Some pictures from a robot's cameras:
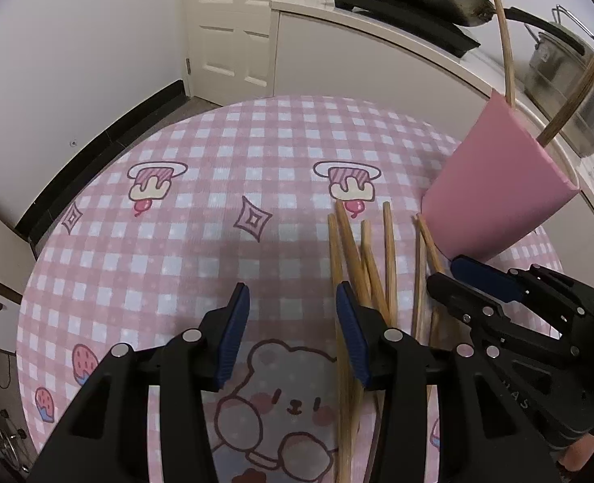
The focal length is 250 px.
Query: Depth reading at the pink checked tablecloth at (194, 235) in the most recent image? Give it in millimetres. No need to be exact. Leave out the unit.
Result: 149
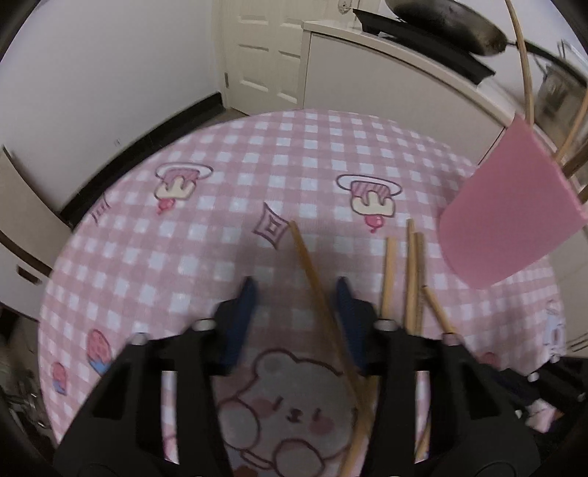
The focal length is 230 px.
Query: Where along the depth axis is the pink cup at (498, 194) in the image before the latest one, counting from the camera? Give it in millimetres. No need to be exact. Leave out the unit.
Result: 105
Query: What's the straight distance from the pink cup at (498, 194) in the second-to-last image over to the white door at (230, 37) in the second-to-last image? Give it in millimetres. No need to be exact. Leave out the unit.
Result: 1262
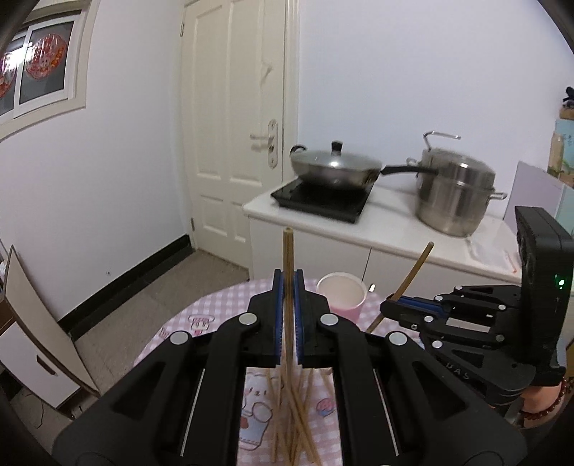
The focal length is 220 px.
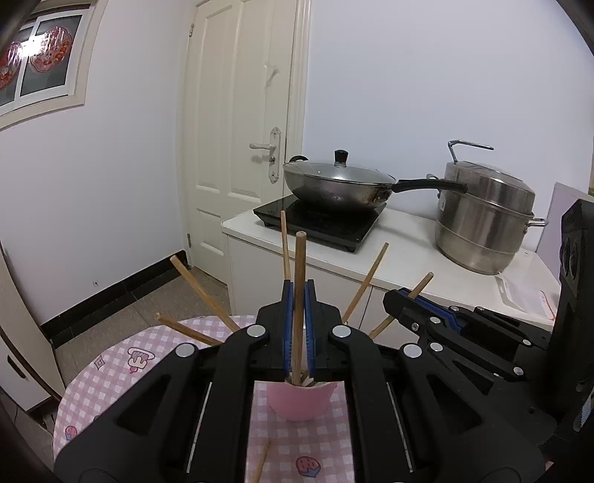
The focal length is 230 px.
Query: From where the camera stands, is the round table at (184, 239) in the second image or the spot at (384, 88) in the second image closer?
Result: round table at (184, 239) in the second image
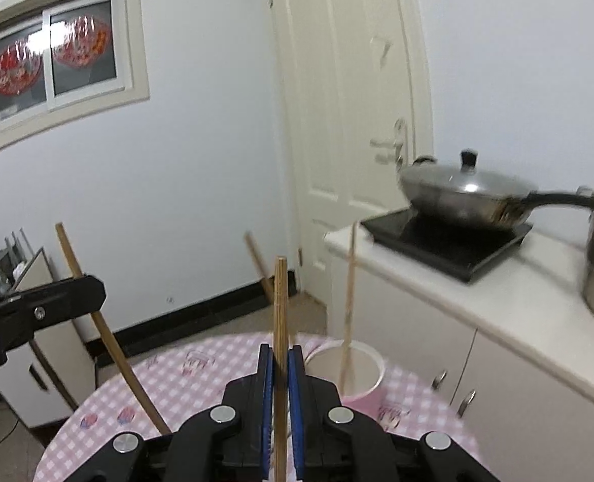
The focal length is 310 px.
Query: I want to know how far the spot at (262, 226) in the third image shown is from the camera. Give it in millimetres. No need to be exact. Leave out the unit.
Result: 673
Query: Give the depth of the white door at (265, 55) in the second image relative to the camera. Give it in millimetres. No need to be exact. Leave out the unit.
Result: 935
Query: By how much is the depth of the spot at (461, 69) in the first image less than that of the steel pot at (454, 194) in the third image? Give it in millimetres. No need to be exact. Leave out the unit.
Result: 264
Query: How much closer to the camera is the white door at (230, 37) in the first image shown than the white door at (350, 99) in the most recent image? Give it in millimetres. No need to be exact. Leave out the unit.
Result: 317
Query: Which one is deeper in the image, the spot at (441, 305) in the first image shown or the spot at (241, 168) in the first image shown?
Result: spot at (241, 168) in the first image shown
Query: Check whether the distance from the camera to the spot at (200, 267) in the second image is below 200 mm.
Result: yes
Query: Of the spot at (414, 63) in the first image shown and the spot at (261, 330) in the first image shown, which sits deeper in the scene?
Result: spot at (414, 63) in the first image shown
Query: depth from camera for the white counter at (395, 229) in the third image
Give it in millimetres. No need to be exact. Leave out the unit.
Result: 586
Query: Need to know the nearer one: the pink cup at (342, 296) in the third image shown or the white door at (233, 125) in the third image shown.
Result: pink cup
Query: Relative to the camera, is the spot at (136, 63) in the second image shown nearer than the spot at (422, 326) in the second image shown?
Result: no
